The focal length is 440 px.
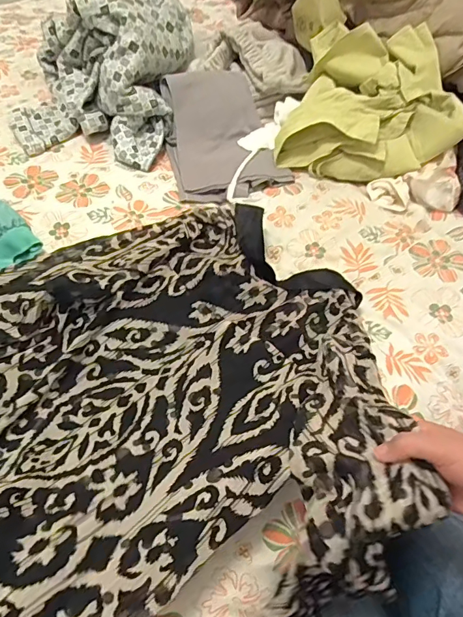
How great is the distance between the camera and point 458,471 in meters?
0.36

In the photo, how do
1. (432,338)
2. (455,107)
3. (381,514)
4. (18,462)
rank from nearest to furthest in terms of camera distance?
(381,514), (18,462), (432,338), (455,107)

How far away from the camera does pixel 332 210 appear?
0.77 m

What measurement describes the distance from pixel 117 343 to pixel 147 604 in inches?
12.27

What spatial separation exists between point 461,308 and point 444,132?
0.33 m

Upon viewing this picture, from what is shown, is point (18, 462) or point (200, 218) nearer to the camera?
point (18, 462)

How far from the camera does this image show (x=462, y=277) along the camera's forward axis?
2.271ft

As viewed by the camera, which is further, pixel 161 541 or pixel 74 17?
pixel 74 17

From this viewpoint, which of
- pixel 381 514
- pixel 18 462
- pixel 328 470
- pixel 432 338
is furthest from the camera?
pixel 432 338

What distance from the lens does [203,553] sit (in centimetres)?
38.9

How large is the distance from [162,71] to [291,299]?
0.55 metres

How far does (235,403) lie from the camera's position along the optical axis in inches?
19.95

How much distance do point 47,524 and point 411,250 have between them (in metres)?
0.63

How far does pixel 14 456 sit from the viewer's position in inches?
18.06

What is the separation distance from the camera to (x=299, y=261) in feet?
2.31

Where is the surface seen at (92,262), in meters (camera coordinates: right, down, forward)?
(-0.201, -0.066, 0.636)

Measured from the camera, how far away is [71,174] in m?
0.79

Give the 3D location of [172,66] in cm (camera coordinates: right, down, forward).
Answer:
(-11.5, -47.0, 88.0)

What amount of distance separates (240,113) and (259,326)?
0.48m

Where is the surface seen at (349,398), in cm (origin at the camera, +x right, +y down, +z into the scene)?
(12.3, 9.5, 45.6)

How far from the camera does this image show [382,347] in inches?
23.85

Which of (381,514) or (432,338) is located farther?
(432,338)

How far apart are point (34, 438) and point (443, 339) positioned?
54.7 centimetres
